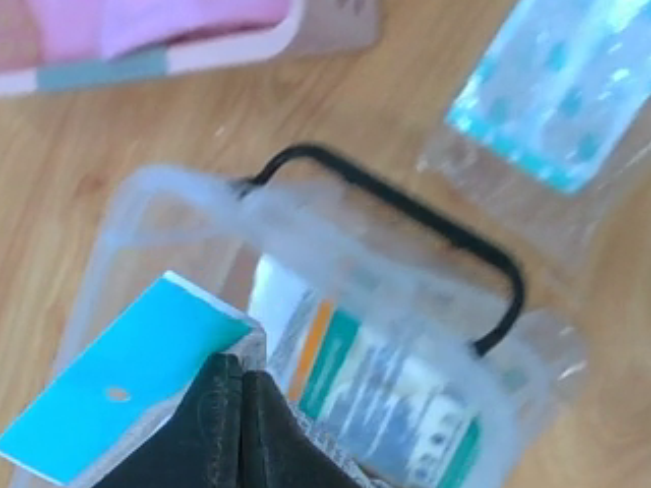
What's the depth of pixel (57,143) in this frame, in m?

0.471 m

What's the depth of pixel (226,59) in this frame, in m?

0.308 m

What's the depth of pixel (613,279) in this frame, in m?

0.326 m

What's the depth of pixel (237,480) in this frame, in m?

0.088 m

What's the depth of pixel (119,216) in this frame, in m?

0.290 m

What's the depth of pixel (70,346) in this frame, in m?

0.305 m

